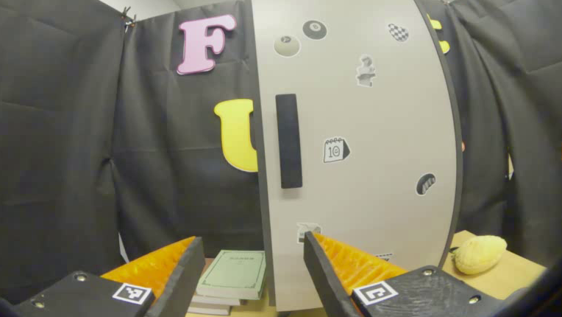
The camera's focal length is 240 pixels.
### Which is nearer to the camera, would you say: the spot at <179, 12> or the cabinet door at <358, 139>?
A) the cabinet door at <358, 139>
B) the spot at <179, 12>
A)

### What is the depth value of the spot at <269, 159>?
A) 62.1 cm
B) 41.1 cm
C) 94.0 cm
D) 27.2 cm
B)

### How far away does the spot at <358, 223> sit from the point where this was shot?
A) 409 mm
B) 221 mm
A)

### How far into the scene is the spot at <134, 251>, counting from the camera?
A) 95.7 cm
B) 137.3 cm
A)

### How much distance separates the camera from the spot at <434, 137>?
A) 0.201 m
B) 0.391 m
B)

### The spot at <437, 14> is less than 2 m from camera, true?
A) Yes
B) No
A)

